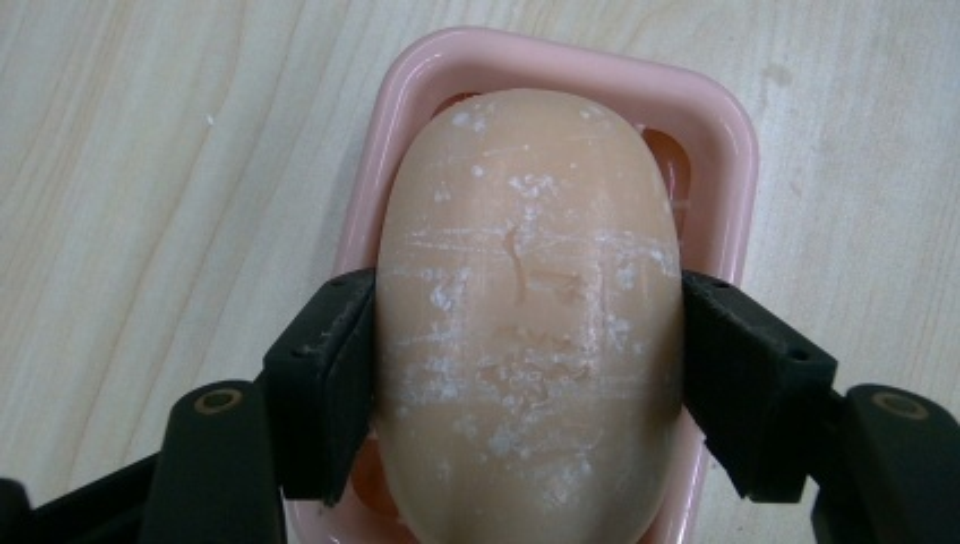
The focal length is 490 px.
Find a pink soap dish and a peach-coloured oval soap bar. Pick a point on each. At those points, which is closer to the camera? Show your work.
Pink soap dish: at (465, 62), depth ≈ 12.1 cm
Peach-coloured oval soap bar: at (530, 311), depth ≈ 7.4 cm
Compare the depths: 7.4 < 12.1
Closer to the camera: peach-coloured oval soap bar
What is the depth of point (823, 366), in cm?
6.5
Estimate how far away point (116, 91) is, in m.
0.145
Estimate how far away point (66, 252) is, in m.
0.141
